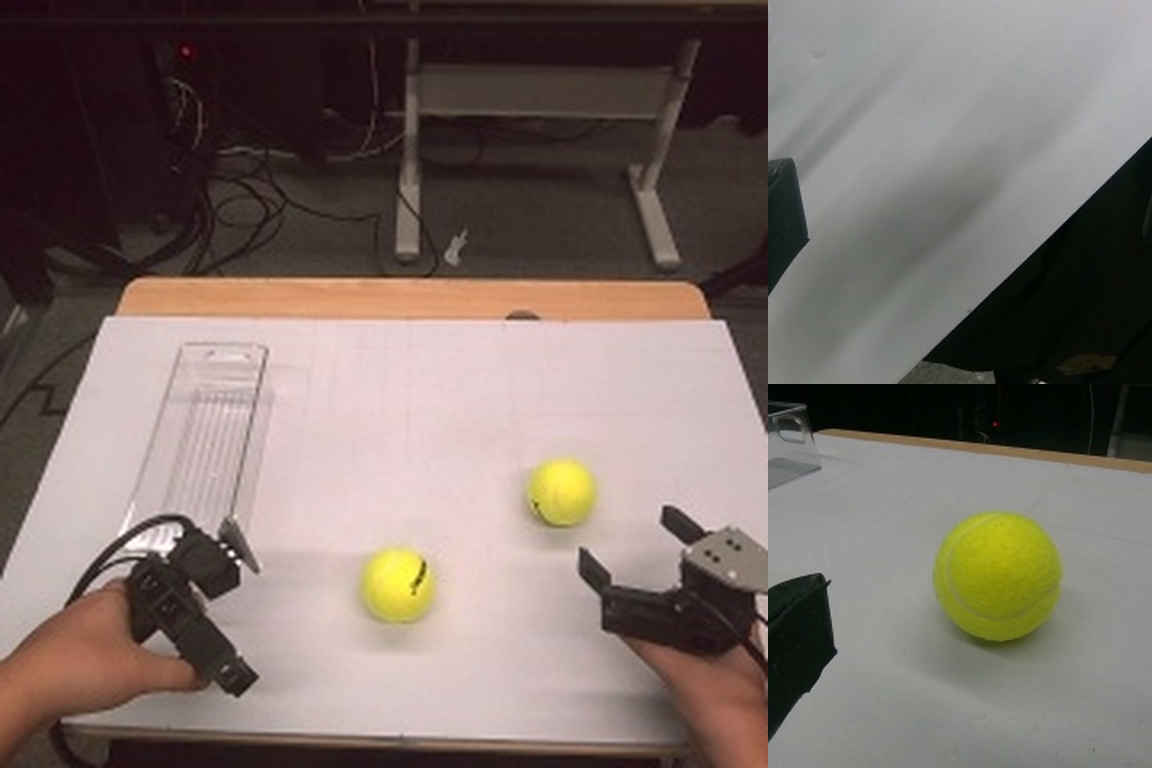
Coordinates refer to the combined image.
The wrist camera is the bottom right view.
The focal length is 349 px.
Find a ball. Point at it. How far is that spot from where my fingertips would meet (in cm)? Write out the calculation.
Where the fingertips would meet: at (999, 596), depth ≈ 11.2 cm
Ball: at (997, 577), depth ≈ 15.1 cm
Ahead = object depth - fingertip depth = 15.1 - 11.2 = 3.9 cm
Right of the fingertips ≈ 0.2 cm
Down from the fingertips ≈ -0.6 cm
Straight-line distance = sqrt(ahead^2 + right^2 + down^2) = sqrt(3.9^2 + 0.2^2 + (-0.6)^2) = 4.0 cm
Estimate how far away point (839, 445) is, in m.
0.504
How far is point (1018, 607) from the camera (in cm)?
15.6
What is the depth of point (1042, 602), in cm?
16.2
